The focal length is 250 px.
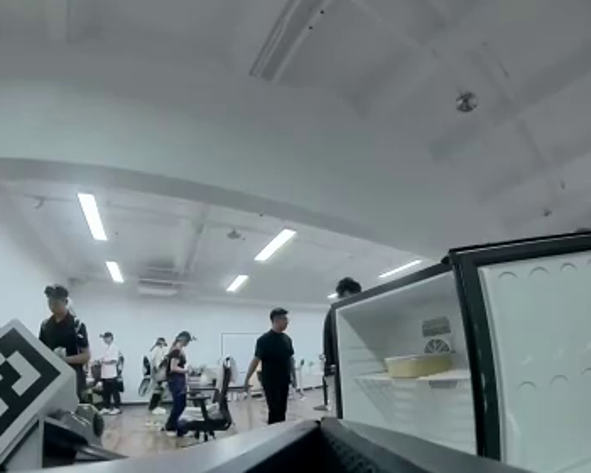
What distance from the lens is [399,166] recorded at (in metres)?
2.74

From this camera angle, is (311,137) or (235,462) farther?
(311,137)

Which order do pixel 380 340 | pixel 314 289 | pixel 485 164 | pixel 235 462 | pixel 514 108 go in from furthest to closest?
pixel 314 289 > pixel 485 164 > pixel 514 108 > pixel 380 340 > pixel 235 462

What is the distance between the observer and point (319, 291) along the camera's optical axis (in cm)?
532.8

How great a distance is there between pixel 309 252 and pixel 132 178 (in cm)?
319.5

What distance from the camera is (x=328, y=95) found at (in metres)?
2.56

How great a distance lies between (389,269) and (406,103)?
306.8cm

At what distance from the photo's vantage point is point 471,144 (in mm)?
2753

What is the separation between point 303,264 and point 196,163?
3.30 meters

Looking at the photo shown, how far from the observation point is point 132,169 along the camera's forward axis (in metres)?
1.45

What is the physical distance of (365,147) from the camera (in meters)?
2.56

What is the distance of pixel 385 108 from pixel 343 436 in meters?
3.06

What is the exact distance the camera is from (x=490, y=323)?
0.31m

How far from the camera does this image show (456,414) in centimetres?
46.5

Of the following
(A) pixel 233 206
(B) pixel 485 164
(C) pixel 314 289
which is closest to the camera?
(A) pixel 233 206

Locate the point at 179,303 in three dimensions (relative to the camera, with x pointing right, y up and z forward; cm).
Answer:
(-248.0, -133.4, 510.4)

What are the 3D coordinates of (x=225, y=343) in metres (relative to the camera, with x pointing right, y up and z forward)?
(-1.497, -2.168, 4.916)

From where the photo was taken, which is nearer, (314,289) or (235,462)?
(235,462)

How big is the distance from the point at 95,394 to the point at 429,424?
5.43 m

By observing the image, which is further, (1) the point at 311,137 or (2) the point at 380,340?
(1) the point at 311,137

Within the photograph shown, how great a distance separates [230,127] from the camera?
1909mm

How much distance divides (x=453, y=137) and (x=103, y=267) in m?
6.18

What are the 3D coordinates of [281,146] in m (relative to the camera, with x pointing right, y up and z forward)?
(-0.119, 0.724, 2.061)
